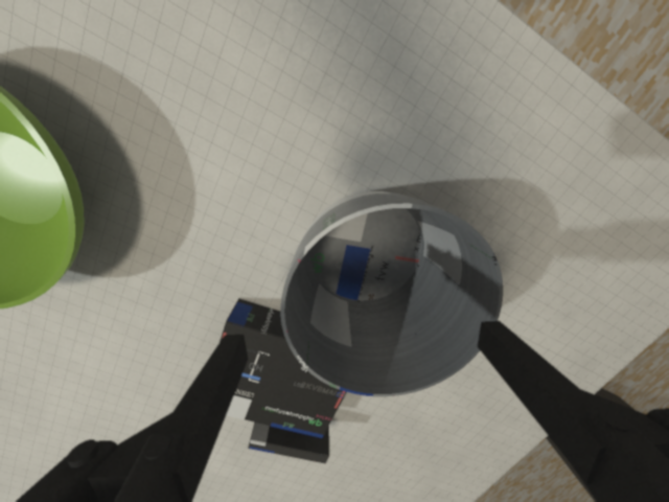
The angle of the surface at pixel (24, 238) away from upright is 53 deg.
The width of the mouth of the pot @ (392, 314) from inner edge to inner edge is 10cm.
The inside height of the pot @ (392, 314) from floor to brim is 8cm.
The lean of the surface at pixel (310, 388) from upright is 90 deg.
